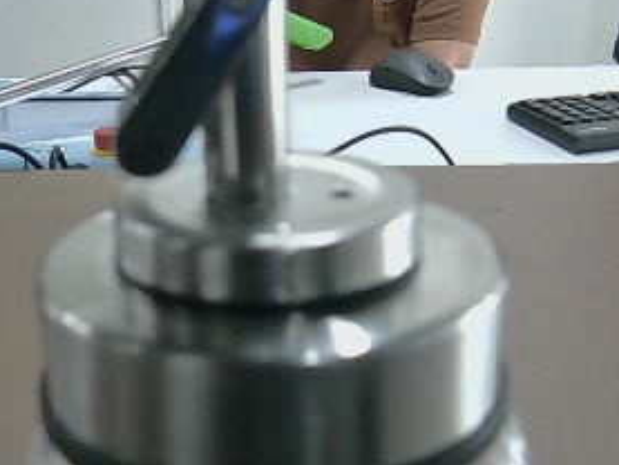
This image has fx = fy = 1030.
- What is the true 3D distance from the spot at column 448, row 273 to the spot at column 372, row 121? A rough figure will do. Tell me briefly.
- 101 centimeters
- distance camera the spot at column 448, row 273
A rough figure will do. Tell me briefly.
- Roughly 12 centimeters from the viewpoint.
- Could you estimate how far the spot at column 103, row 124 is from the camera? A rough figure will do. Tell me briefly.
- It's roughly 103 centimeters from the lens.
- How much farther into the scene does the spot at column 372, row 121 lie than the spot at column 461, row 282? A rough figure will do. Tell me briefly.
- The gap is 100 centimeters.
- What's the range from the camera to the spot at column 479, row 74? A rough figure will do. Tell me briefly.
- Maybe 132 centimeters.
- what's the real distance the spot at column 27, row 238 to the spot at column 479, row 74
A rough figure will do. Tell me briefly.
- Close to 87 centimeters.
